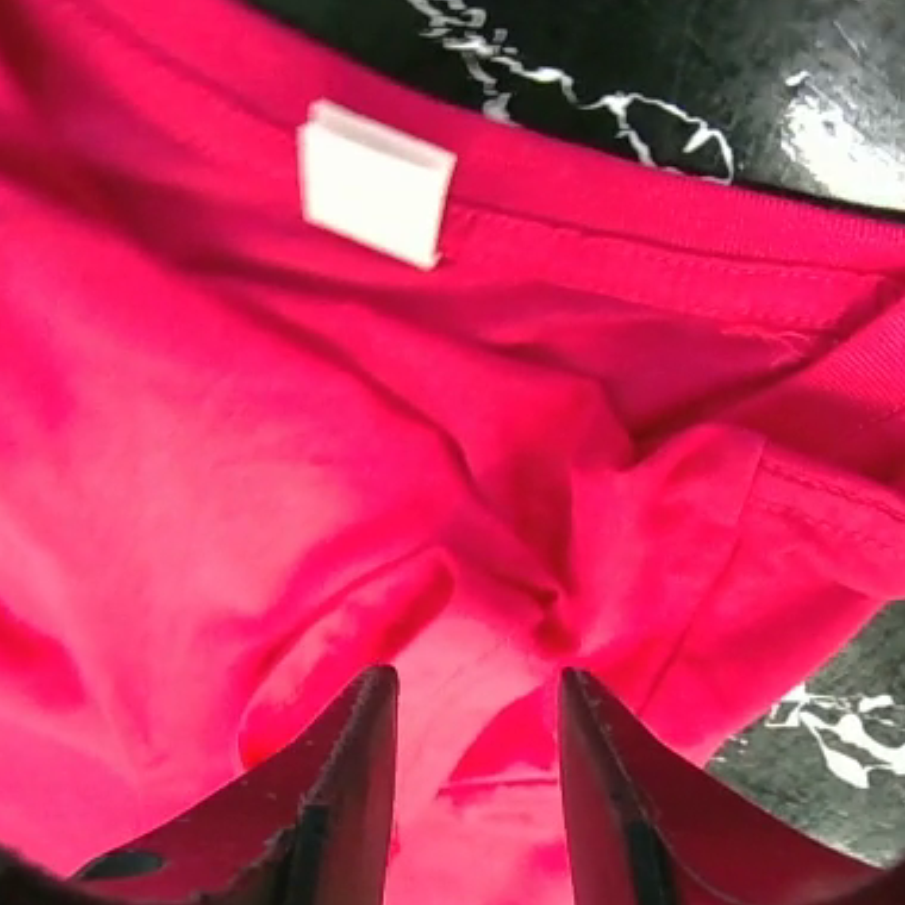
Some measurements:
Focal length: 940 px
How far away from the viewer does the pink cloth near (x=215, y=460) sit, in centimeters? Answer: Approximately 20.6cm.
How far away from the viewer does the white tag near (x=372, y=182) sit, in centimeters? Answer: Approximately 16.1cm.
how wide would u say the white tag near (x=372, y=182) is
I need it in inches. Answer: Approximately 1.0in.
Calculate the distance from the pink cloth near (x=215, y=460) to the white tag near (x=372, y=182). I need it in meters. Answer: Approximately 0.074m.
